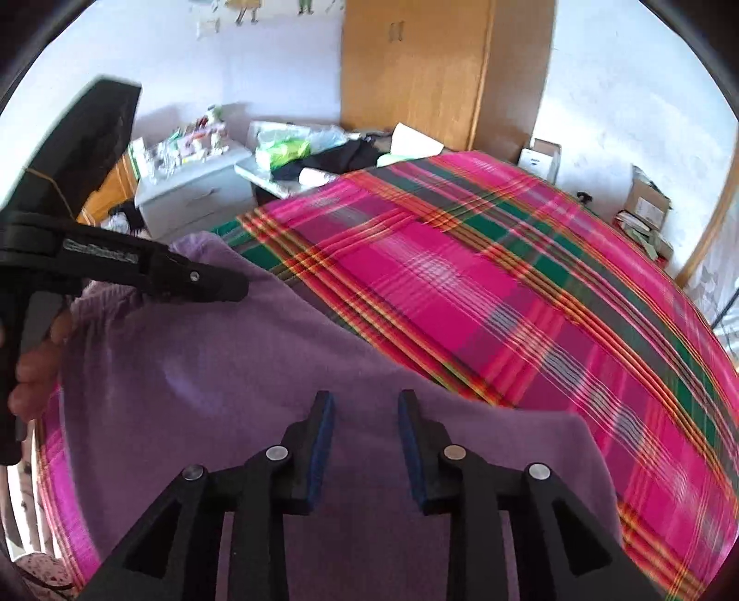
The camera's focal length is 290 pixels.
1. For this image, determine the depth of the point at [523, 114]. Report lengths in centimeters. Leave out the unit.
82.5
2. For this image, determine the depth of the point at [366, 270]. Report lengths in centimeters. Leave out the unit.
20.1
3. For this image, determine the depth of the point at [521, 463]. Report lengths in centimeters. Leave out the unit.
10.1
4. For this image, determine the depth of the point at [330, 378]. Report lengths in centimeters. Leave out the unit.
13.0
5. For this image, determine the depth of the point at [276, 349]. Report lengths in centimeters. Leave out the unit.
13.9
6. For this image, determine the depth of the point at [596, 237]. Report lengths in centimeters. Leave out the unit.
27.7
